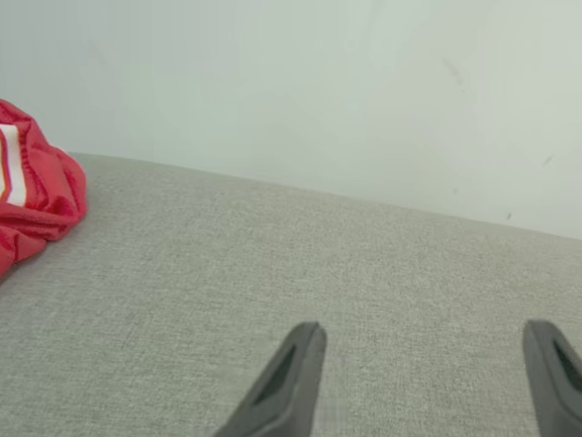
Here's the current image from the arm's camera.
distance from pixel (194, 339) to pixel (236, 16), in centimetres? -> about 46.5 centimetres
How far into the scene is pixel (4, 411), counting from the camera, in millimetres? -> about 202 millimetres
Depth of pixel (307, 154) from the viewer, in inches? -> about 26.3 inches
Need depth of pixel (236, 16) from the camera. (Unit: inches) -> about 23.9 inches
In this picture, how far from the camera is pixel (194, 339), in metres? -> about 0.237 metres
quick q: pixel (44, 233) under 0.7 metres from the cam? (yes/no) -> yes
